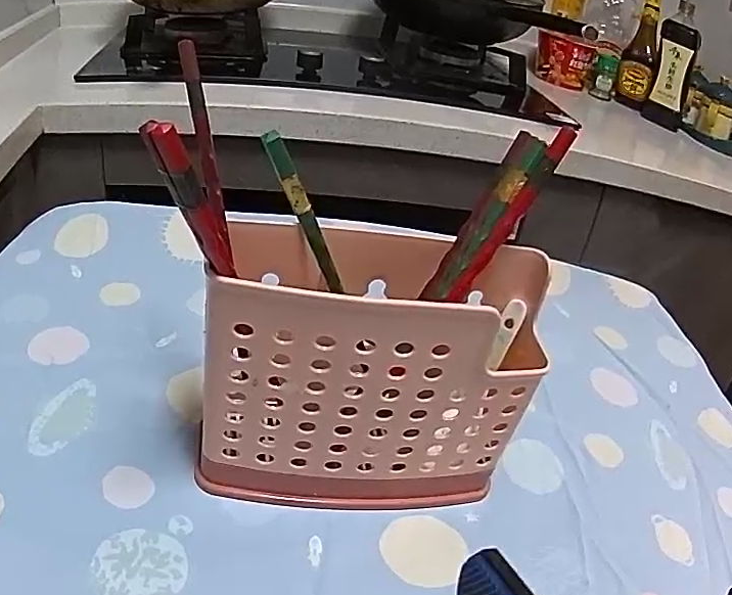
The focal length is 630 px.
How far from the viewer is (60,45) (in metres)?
0.976

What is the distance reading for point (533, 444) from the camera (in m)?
0.432

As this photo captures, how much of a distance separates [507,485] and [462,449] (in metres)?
0.068

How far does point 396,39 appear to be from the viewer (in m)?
1.094

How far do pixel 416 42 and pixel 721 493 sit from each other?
0.865 meters

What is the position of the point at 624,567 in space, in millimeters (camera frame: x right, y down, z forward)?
(177, 162, 357)

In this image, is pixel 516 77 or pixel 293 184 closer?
pixel 293 184

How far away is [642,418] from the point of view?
1.589 ft

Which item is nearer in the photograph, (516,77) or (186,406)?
(186,406)

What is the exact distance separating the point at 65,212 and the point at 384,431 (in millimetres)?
396

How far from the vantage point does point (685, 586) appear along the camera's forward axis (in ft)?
1.154

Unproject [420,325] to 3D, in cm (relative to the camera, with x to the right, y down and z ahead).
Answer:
(2.5, 1.2, 28.8)

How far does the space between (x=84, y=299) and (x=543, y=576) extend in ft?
1.286

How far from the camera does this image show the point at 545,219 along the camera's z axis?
2.992 feet

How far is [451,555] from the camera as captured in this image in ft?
1.117

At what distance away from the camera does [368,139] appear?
0.793 m

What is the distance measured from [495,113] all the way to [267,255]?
0.680m

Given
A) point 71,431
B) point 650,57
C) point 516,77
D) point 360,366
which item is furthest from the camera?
point 650,57

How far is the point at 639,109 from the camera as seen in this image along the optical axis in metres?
1.217

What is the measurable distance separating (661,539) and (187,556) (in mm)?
318

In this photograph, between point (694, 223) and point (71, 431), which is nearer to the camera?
point (71, 431)

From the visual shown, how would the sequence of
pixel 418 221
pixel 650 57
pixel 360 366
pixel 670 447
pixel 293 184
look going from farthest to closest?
1. pixel 650 57
2. pixel 418 221
3. pixel 670 447
4. pixel 360 366
5. pixel 293 184

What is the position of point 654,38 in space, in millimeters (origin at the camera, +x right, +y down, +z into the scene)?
(632, -539, 1140)
